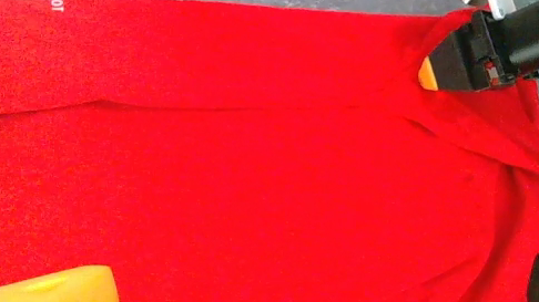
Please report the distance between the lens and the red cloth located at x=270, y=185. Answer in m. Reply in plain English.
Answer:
0.376 metres or so.
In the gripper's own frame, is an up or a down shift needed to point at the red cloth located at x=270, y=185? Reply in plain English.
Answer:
Shift down.
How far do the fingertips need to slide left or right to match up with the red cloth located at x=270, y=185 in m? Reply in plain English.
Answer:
Approximately 0.044 metres left.
